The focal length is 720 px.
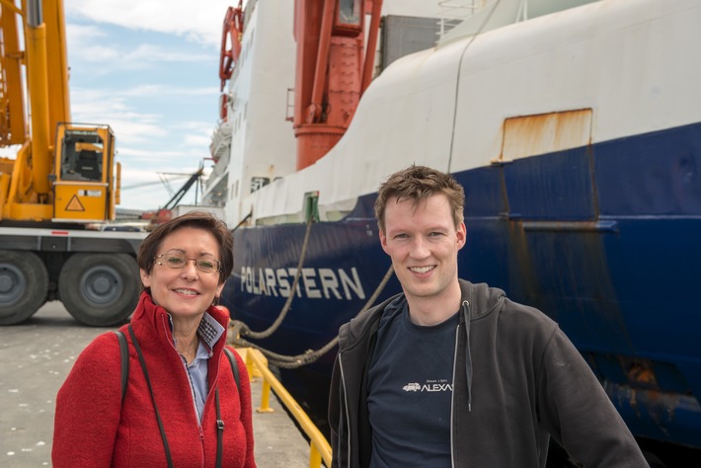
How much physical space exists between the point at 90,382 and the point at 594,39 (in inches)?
154

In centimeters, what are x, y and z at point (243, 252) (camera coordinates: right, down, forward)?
(-161, 27, 1080)

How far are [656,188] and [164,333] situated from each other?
10.5 feet

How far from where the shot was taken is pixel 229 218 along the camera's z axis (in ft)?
46.9

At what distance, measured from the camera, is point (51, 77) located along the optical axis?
1231 cm

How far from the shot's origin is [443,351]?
1986mm

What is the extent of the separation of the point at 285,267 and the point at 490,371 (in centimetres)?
682

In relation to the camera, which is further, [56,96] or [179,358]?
[56,96]

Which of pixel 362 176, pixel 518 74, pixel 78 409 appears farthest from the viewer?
pixel 362 176

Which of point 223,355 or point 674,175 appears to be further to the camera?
point 674,175

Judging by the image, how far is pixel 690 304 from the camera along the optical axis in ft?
13.5

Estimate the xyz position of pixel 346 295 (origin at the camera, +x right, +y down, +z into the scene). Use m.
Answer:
(-0.04, 0.61, 7.06)

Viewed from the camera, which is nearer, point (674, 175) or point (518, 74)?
point (674, 175)

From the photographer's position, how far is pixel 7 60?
41.7ft

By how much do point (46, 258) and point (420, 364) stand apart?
461 inches

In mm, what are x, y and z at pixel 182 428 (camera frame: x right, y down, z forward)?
(-481, 555, 2053)

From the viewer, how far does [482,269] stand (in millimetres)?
5445

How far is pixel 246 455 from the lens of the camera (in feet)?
7.70

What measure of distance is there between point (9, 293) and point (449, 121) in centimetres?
890

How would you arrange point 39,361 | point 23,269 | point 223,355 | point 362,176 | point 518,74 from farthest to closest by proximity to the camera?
1. point 23,269
2. point 39,361
3. point 362,176
4. point 518,74
5. point 223,355

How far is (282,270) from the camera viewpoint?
8711 mm

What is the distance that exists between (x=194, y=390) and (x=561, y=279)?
10.8 ft

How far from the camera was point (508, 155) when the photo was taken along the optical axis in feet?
16.8
